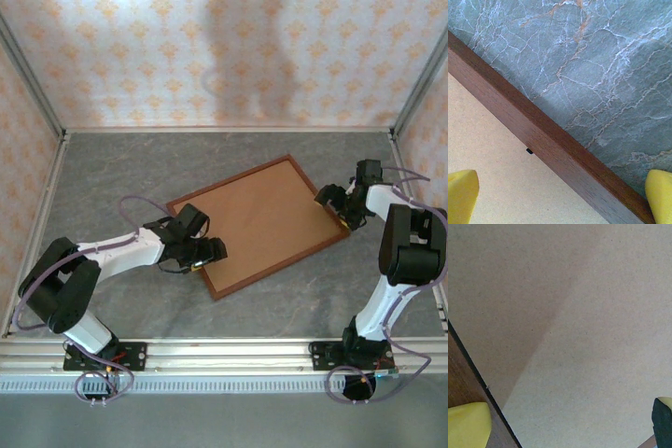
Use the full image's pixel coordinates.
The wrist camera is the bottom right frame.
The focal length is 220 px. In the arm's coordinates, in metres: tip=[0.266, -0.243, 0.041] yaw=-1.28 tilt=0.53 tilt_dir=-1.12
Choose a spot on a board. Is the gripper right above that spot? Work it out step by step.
Board: at (618, 303)
Going straight down, the gripper lands at: (553, 386)
Gap right in the image ≈ 0.037 m
Gap up in the image ≈ 0.037 m
Image right, in the arm's axes = (cos(yaw), sin(yaw)) = (cos(-1.28), sin(-1.28)) = (0.287, -0.958)
Image up, in the arm's axes = (-sin(yaw), cos(yaw)) = (0.958, 0.287)
Move = gap right × image right + gap up × image up = 0.037 × (0.287, -0.958) + 0.037 × (0.958, 0.287) = (0.046, -0.025) m
Target = tip + move = (0.266, -0.243) + (0.046, -0.025) = (0.312, -0.268) m
Length of the move = √(0.046² + (-0.025)²) = 0.052 m
Lined up (within 0.02 m)? 0.052 ≥ 0.02, so no
